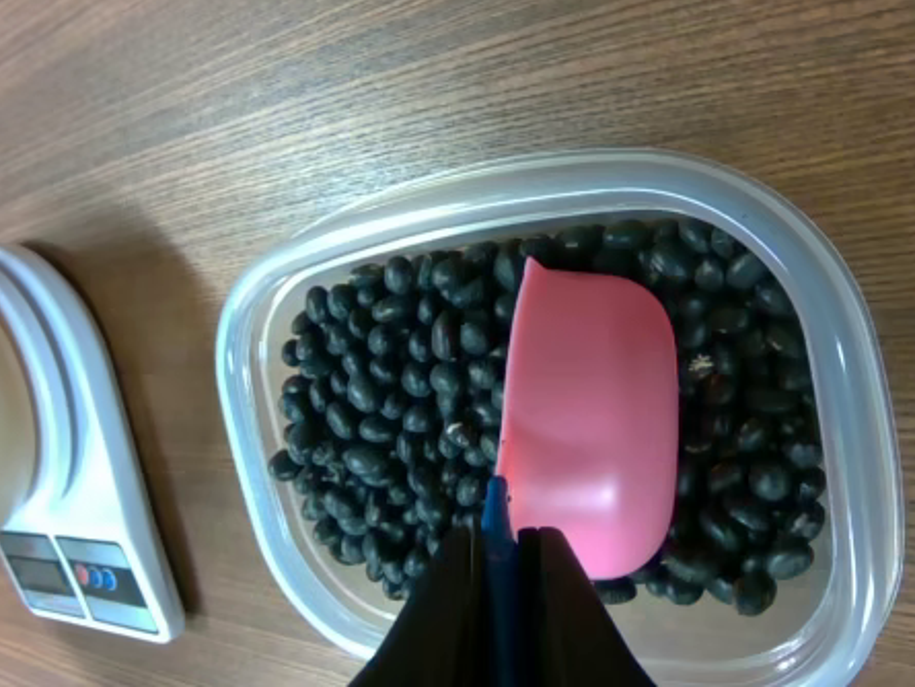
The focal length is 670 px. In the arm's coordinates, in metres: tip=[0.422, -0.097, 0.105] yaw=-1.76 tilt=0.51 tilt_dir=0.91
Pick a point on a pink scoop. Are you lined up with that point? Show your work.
Pink scoop: pixel (589, 422)
Where the gripper would land: (610, 444)
Gap right in the image ≈ -0.005 m
Gap up in the image ≈ 0.003 m
Image right, in the arm's axes = (cos(yaw), sin(yaw)) = (cos(-1.76), sin(-1.76)) = (-0.188, -0.982)
Image up, in the arm's axes = (-sin(yaw), cos(yaw)) = (0.982, -0.188)
Move = gap right × image right + gap up × image up = -0.005 × (-0.188, -0.982) + 0.003 × (0.982, -0.188) = (0.004, 0.004) m
New position = tip + move = (0.422, -0.097) + (0.004, 0.004) = (0.426, -0.093) m
Distance to move = √(0.004² + 0.004²) = 0.006 m
Lined up (within 0.02 m)? 0.006 < 0.02, so yes
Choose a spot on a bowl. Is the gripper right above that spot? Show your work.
Bowl: pixel (529, 194)
Where the gripper would land: (610, 444)
Gap right in the image ≈ -0.018 m
Gap up in the image ≈ 0.050 m
Image right, in the arm's axes = (cos(yaw), sin(yaw)) = (cos(-1.76), sin(-1.76)) = (-0.188, -0.982)
Image up, in the arm's axes = (-sin(yaw), cos(yaw)) = (0.982, -0.188)
Move = gap right × image right + gap up × image up = -0.018 × (-0.188, -0.982) + 0.050 × (0.982, -0.188) = (0.052, 0.008) m
New position = tip + move = (0.422, -0.097) + (0.052, 0.008) = (0.474, -0.089) m
Distance to move = √(0.052² + 0.008²) = 0.053 m
Lined up (within 0.02 m)? 0.053 ≥ 0.02, so no
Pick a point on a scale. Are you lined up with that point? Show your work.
Scale: pixel (77, 544)
Where the gripper would land: (610, 444)
Gap right in the image ≈ -0.310 m
Gap up in the image ≈ -0.139 m
Image right, in the arm's axes = (cos(yaw), sin(yaw)) = (cos(-1.76), sin(-1.76)) = (-0.188, -0.982)
Image up, in the arm's axes = (-sin(yaw), cos(yaw)) = (0.982, -0.188)
Move = gap right × image right + gap up × image up = -0.310 × (-0.188, -0.982) + (-0.139) × (0.982, -0.188) = (-0.078, 0.331) m
New position = tip + move = (0.422, -0.097) + (-0.078, 0.331) = (0.344, 0.234) m
Distance to move = √((-0.078)² + 0.331²) = 0.340 m
Lined up (within 0.02 m)? 0.340 ≥ 0.02, so no
